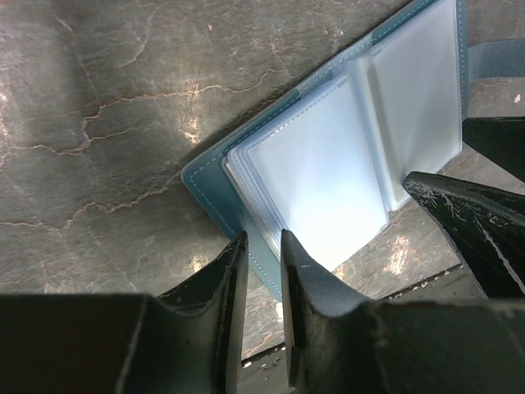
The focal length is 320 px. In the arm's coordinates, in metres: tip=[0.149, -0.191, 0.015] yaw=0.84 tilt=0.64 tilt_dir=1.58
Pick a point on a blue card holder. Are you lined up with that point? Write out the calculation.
Blue card holder: pixel (381, 63)
Spot straight below the gripper: (259, 237)
Error right in the image ≈ 0.059 m
Error up in the image ≈ 0.075 m
Image right, in the arm's axes = (cos(yaw), sin(yaw)) = (cos(0.84), sin(0.84)) = (0.667, 0.745)
Image up, in the arm's axes = (-sin(yaw), cos(yaw)) = (-0.745, 0.667)
Move = error right × image right + error up × image up = 0.059 × (0.667, 0.745) + 0.075 × (-0.745, 0.667) = (-0.017, 0.094) m
Target = tip + move = (0.149, -0.191) + (-0.017, 0.094) = (0.132, -0.097) m
Distance to move = √((-0.017)² + 0.094²) = 0.096 m
Lined up (within 0.02 m)? 0.096 ≥ 0.02, so no
